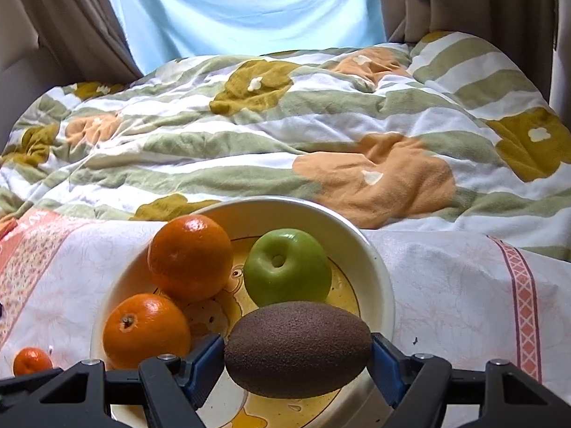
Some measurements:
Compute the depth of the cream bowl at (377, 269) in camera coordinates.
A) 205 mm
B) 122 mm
A) 205 mm
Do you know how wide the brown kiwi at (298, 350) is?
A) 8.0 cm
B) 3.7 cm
B) 3.7 cm
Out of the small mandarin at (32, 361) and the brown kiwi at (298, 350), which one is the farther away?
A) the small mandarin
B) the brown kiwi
A) the small mandarin
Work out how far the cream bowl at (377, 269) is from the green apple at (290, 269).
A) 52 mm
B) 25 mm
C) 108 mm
A) 52 mm
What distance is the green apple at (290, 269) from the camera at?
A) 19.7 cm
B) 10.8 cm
A) 19.7 cm
